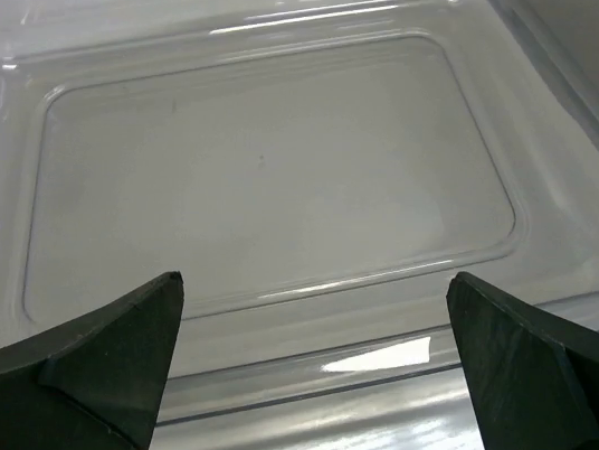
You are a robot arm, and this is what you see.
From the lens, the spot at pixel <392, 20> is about 0.353 m away.
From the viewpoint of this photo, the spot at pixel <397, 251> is 0.247 m away.
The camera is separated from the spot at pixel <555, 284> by 0.229 m.
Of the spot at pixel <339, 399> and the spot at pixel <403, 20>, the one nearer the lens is the spot at pixel <339, 399>.
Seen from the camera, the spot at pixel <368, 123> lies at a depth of 0.298 m.
